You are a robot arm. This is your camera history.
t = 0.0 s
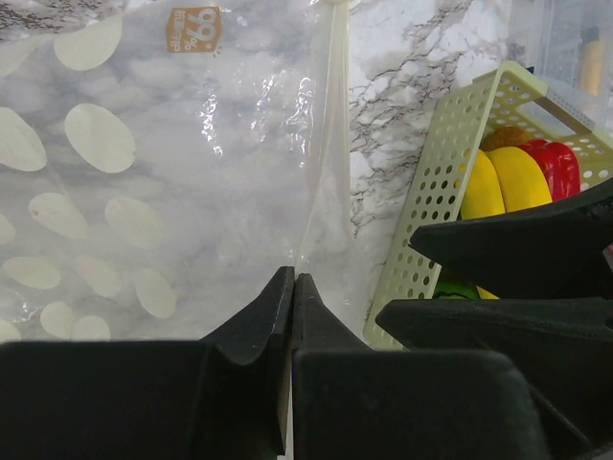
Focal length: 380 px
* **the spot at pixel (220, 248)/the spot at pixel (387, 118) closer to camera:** the spot at pixel (220, 248)
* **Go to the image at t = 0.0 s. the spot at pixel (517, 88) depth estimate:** 346 mm
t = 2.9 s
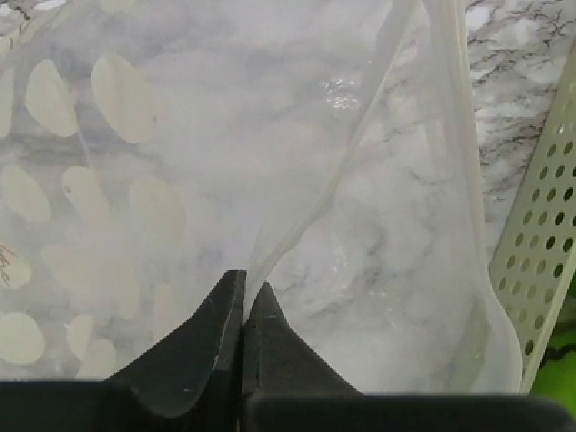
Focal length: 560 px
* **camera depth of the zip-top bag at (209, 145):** 329 mm
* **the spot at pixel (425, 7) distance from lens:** 363 mm
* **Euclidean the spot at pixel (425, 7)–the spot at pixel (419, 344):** 217 mm
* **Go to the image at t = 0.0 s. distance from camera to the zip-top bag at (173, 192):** 300 mm
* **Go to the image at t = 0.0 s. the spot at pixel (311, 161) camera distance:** 346 mm
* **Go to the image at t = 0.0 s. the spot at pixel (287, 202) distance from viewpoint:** 340 mm
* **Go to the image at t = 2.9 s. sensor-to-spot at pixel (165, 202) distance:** 326 mm
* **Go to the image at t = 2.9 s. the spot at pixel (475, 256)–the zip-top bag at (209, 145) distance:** 185 mm
